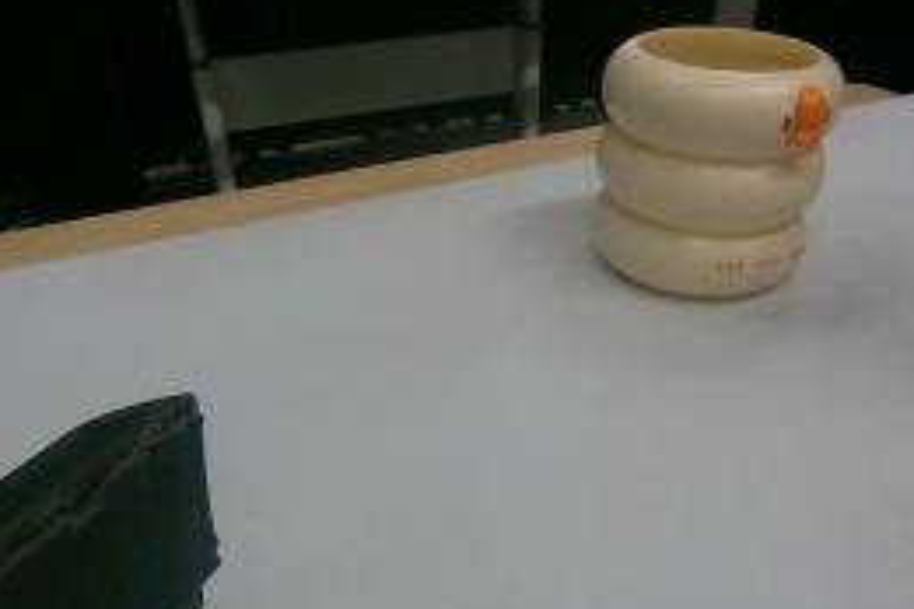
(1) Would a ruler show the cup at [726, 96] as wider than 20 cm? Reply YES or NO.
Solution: NO
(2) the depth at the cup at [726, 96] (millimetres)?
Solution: Roughly 294 mm from the viewpoint.
